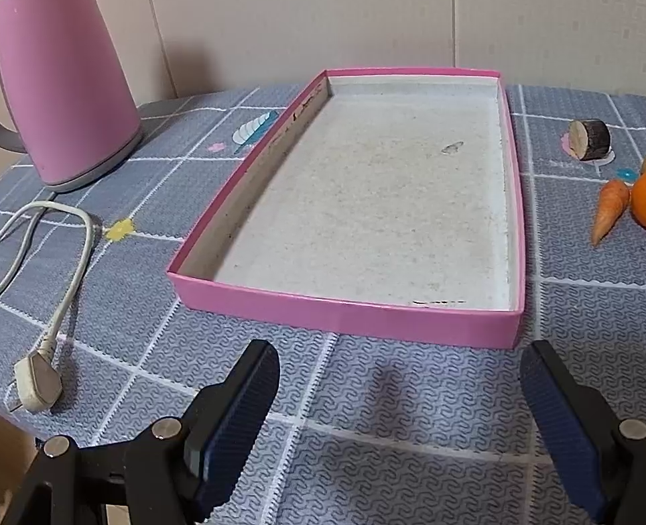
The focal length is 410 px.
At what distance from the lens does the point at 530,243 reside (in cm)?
22.5

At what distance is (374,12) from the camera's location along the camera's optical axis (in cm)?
38.8

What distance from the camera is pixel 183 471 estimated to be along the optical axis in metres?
0.072

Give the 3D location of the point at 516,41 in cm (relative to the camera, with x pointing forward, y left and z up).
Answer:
(35.9, -19.9, 23.8)

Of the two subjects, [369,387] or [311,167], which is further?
[311,167]

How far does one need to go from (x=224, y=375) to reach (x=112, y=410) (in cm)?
7.1

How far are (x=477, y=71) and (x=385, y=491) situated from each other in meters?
0.368

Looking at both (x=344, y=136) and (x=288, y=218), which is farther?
(x=344, y=136)

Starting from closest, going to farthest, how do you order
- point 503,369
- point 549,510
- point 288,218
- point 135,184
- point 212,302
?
1. point 549,510
2. point 503,369
3. point 212,302
4. point 288,218
5. point 135,184

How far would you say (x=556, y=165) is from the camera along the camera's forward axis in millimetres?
273

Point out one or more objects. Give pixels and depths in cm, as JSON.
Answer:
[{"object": "pink tray", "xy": [340, 310], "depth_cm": 18.9}, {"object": "worktop", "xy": [441, 401], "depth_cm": 17.2}, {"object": "pink kettle", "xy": [59, 79], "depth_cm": 31.7}]

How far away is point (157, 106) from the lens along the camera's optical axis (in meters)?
0.517

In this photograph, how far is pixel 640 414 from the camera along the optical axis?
0.137 m

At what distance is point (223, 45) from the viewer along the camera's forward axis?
46.7cm

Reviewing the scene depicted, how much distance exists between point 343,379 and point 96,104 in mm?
366

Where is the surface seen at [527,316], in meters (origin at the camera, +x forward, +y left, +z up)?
(0.191, -0.103, -0.029)

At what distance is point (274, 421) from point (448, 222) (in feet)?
0.518

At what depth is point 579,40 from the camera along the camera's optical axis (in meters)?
0.329
